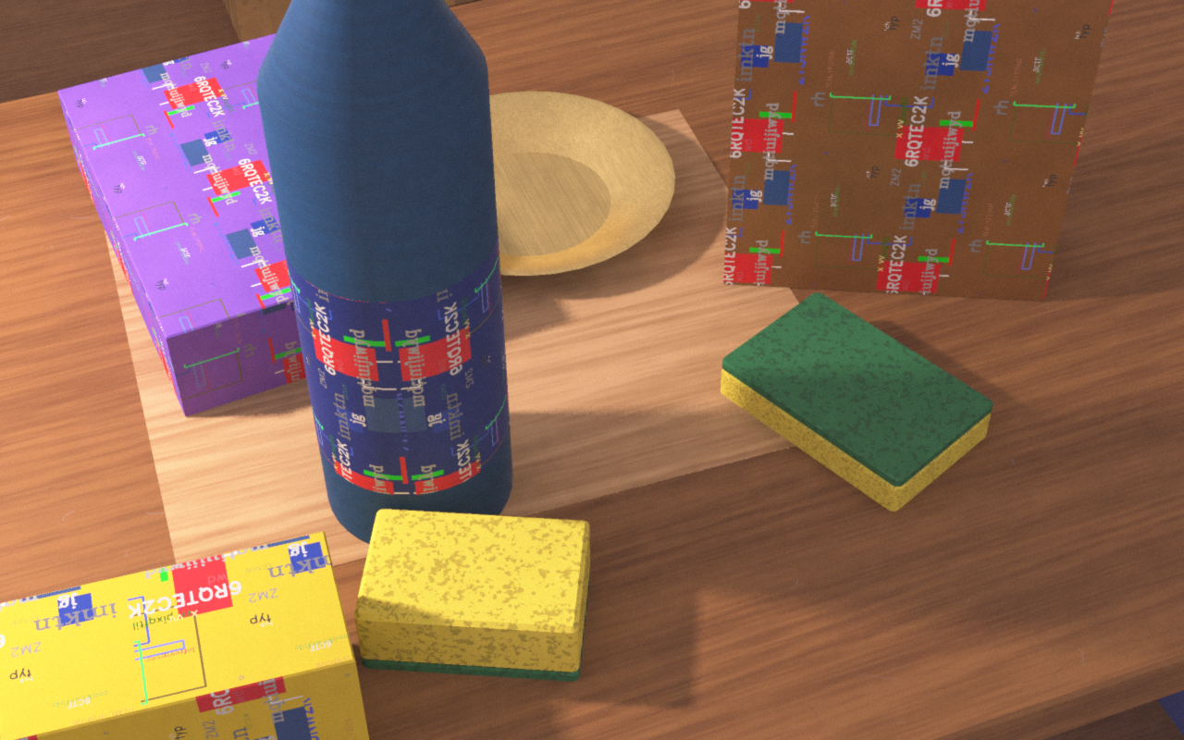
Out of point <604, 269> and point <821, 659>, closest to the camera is point <821, 659>.
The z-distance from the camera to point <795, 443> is 33.3 in.
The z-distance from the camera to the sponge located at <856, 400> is 33.0 in.
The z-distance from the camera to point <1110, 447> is 33.4 in.
